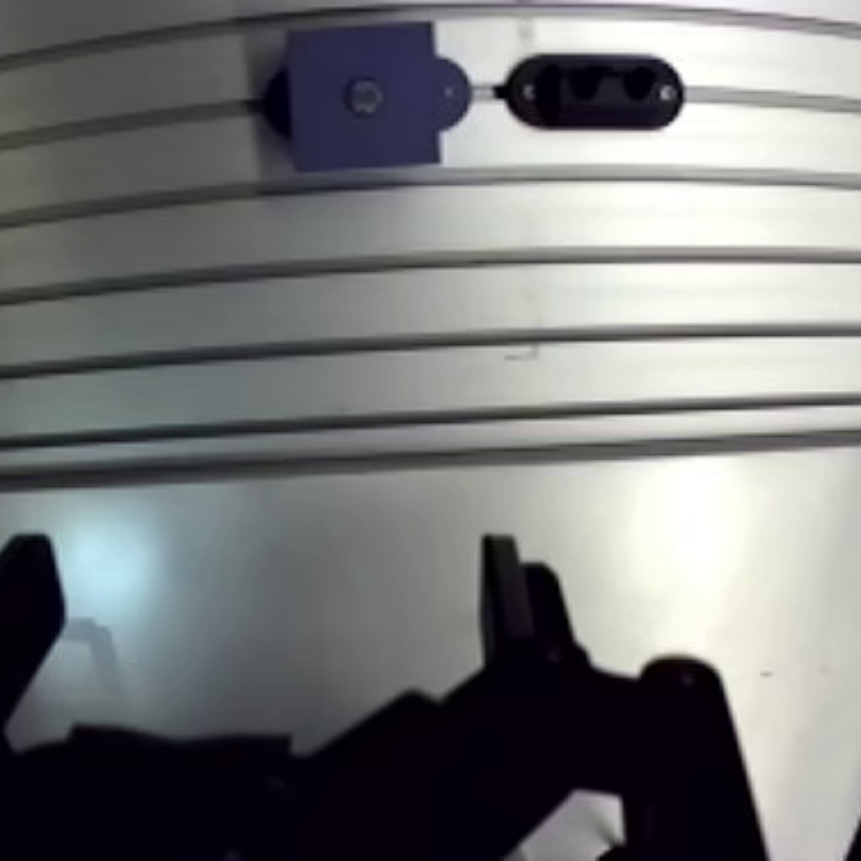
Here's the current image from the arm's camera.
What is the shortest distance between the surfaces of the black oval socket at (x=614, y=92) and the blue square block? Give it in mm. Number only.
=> 16
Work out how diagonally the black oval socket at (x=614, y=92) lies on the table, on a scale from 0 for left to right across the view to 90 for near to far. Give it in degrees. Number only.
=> 4
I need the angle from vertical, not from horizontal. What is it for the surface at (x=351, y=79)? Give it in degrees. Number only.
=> 87
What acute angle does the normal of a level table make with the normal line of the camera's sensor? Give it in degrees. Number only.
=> 19
